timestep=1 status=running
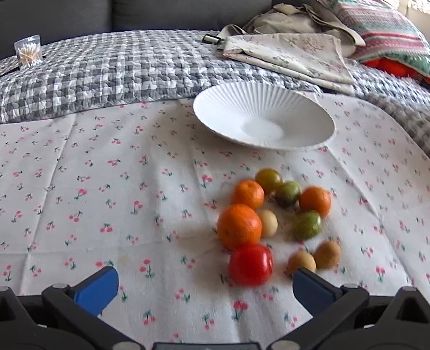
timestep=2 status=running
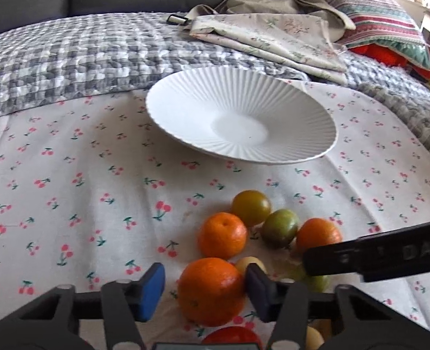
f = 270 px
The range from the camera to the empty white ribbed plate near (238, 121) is 330 mm.
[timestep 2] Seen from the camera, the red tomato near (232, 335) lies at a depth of 126 mm.
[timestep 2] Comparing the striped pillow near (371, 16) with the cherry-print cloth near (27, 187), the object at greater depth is the striped pillow.
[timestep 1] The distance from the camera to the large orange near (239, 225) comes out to 233 mm.
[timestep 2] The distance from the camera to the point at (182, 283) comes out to 142 mm.
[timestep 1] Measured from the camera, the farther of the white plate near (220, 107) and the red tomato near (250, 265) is the white plate.
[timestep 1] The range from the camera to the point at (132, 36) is 734 mm.
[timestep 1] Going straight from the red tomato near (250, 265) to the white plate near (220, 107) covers 284 mm.
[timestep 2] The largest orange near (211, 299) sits 131 mm from the camera.
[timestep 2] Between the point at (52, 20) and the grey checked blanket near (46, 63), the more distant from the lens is the point at (52, 20).
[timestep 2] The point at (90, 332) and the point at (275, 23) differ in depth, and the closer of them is the point at (90, 332).
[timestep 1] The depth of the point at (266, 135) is 407 mm.
